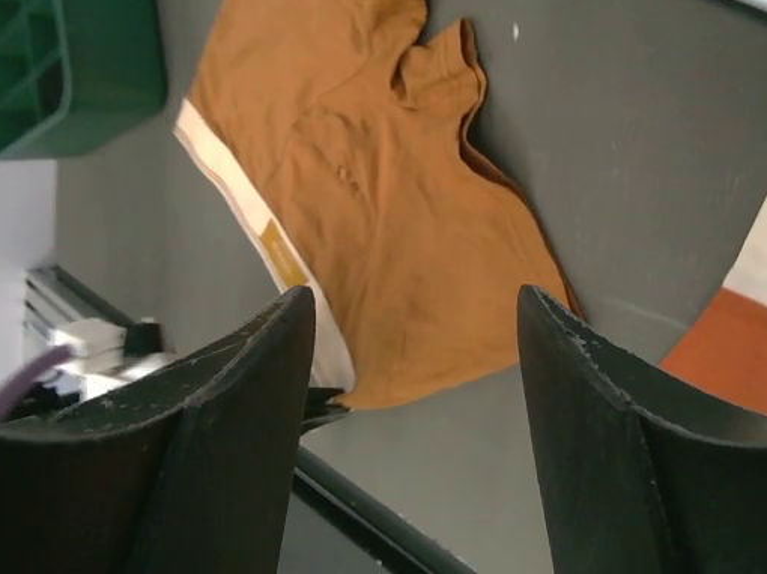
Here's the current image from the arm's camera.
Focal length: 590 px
Q1. how far is the hand from the green tray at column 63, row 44 at the finger tips
Measure in centimetres. Format: JSON
A1. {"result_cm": 43.2}

Q2. how far is the hand from the tan cloth at column 342, row 119 at the finger tips
Measure in centimetres. Format: JSON
A2. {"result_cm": 24.7}

